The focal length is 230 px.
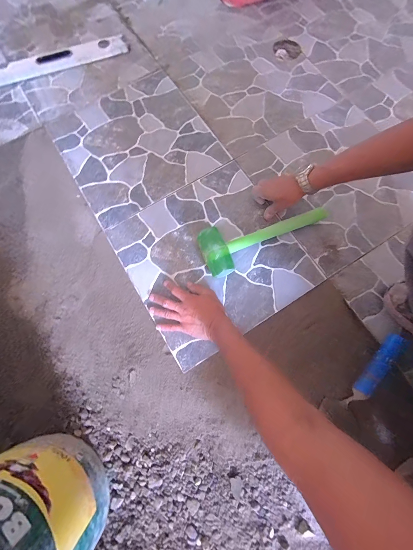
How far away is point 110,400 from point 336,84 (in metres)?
1.054

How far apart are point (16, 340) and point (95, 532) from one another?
0.416 m

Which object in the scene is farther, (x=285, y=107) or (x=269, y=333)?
(x=285, y=107)

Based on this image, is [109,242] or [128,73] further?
[128,73]

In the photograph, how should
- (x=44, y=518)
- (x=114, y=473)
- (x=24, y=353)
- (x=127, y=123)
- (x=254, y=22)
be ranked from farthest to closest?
(x=254, y=22), (x=127, y=123), (x=24, y=353), (x=114, y=473), (x=44, y=518)

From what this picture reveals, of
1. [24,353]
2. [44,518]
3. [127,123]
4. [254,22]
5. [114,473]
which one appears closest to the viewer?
[44,518]

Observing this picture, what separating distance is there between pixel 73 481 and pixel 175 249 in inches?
19.14

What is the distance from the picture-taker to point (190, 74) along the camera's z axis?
71.4cm

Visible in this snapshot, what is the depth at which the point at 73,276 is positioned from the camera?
0.573 m

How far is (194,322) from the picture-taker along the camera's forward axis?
506 millimetres

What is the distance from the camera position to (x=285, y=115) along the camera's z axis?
67.9 centimetres

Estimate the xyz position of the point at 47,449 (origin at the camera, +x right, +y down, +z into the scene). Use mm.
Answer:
(-295, 323, 436)

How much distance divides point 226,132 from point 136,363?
656 millimetres

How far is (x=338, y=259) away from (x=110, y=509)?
2.426 ft

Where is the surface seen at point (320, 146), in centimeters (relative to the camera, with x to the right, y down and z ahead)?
(31.5, -35.6, 65.0)

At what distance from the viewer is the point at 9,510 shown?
1.000 ft

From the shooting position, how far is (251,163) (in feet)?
2.106

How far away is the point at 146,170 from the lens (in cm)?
64.0

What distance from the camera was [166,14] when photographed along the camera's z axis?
0.773 m

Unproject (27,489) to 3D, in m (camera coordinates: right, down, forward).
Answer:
(-0.263, 0.314, 0.344)

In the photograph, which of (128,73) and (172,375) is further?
(128,73)

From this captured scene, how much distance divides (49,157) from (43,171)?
4.7 centimetres

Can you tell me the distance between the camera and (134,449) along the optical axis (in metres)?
0.501
